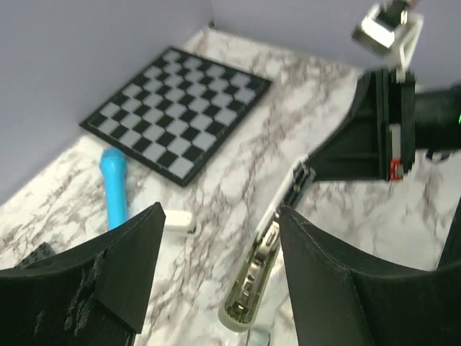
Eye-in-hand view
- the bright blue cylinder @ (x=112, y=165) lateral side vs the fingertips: left
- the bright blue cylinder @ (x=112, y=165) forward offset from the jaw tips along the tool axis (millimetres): 269
